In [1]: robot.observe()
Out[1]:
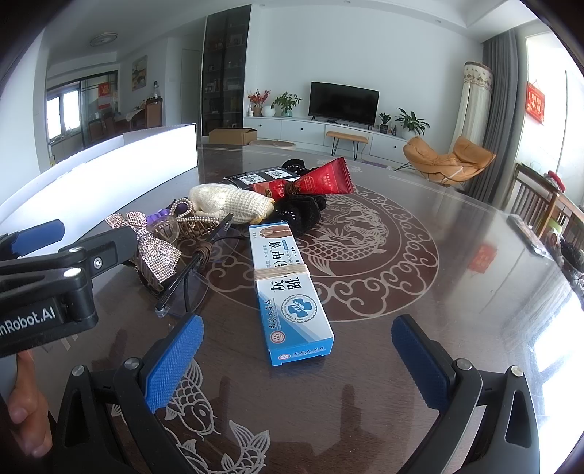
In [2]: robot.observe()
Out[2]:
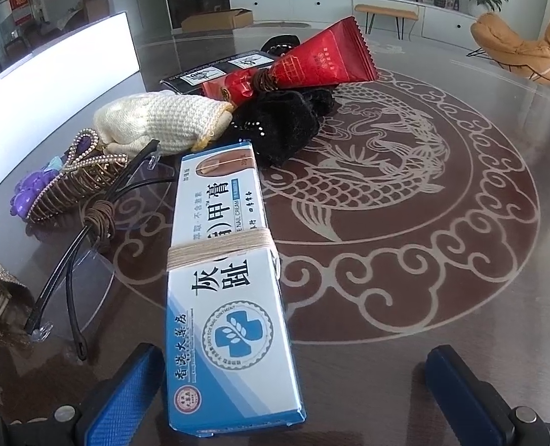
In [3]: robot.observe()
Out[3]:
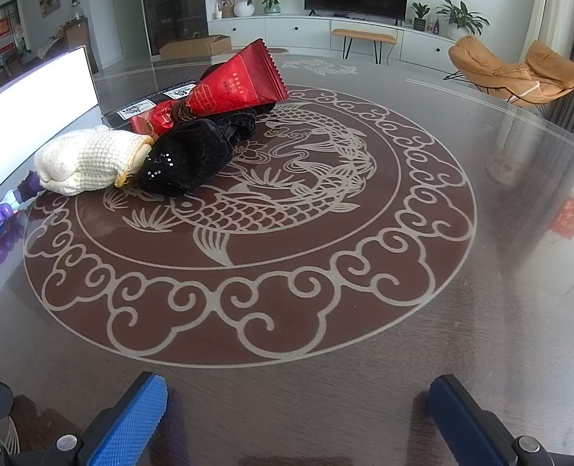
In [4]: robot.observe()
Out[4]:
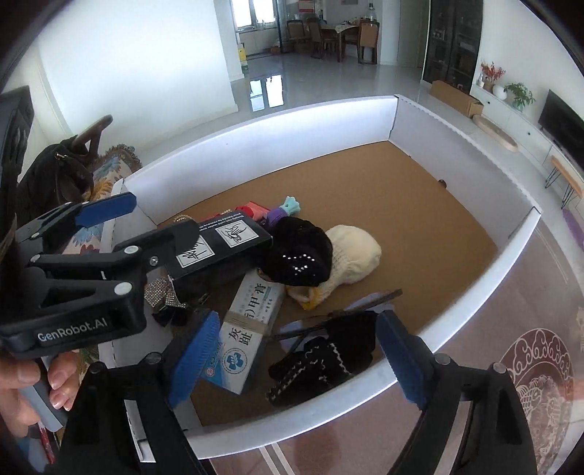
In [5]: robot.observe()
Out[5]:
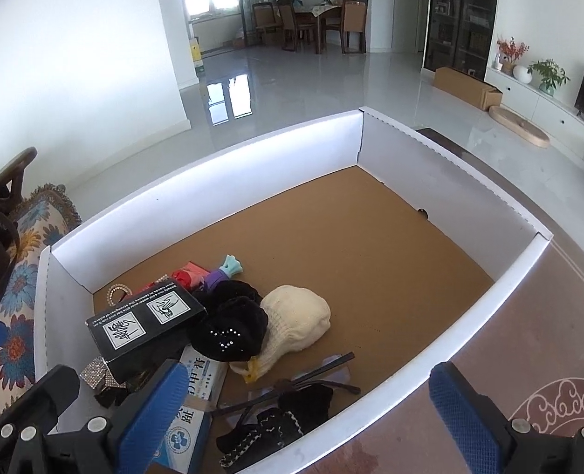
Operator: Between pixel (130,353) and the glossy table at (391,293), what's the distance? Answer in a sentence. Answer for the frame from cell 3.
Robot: The Euclidean distance from pixel (130,353) to the glossy table at (391,293) measures 12.3 cm.
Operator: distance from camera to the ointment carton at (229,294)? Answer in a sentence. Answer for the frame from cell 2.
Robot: The ointment carton at (229,294) lies at roughly 10.6 cm from the camera.
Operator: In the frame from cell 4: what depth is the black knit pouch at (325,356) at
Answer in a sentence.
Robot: The depth of the black knit pouch at (325,356) is 14.0 cm.
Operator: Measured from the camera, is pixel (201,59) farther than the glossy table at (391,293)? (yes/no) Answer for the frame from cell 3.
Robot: Yes.
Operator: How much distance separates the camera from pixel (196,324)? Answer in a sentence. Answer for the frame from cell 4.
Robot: The distance from the camera to pixel (196,324) is 9.2 cm.
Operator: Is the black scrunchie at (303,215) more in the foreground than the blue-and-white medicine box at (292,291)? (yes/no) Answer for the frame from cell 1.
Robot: No.
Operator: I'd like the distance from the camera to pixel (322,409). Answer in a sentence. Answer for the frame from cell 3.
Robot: The camera is separated from pixel (322,409) by 10.2 cm.
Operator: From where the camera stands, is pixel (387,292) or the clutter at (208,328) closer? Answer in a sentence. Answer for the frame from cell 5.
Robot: Out of pixel (387,292) and the clutter at (208,328), closest to the camera is the clutter at (208,328).
